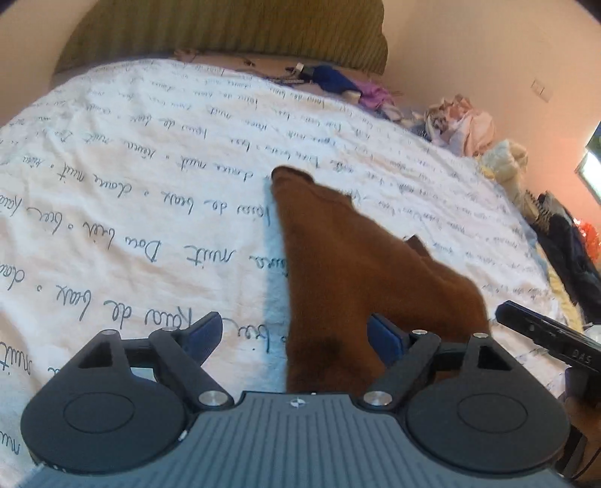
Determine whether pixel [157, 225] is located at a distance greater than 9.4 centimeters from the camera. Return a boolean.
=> true
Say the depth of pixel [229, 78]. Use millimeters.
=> Close to 480 millimeters.
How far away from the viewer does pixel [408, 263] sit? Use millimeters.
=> 252 millimeters or so.
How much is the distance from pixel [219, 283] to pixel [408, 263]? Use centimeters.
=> About 17.2 centimeters, straight-line.
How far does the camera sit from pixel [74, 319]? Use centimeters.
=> Close to 15.1 centimeters.
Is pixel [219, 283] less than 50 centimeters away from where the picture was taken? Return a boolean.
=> true
